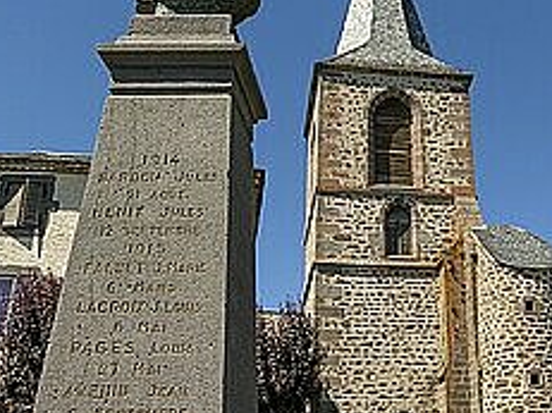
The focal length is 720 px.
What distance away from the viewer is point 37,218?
19.2m

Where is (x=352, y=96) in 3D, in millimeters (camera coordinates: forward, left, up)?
(23222, -2539, 3546)

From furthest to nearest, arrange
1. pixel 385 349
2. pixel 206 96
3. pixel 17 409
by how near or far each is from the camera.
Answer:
pixel 385 349
pixel 17 409
pixel 206 96

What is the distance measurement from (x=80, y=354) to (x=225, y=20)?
6.13ft

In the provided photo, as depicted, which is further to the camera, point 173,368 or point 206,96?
point 206,96

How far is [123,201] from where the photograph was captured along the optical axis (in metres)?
3.65

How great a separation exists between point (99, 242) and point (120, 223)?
133mm

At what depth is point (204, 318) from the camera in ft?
10.9

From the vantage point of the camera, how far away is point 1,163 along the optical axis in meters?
19.7

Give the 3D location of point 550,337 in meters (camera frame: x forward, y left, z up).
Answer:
(17.84, -7.18, -3.43)

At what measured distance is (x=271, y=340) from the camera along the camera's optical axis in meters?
18.3

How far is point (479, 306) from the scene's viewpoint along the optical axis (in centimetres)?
1948

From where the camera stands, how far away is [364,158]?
22.6 metres

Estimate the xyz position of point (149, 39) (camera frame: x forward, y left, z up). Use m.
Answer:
(3.94, 0.64, 0.88)

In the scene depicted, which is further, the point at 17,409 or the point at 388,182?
the point at 388,182

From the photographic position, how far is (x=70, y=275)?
3529mm

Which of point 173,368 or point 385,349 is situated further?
point 385,349

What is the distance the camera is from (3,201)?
763 inches

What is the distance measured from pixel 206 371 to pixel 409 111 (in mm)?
21065

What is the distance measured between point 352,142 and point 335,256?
12.7 feet

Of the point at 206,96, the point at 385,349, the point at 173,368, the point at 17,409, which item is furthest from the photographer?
the point at 385,349

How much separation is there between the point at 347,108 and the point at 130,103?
64.5ft

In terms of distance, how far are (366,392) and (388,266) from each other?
3.79m
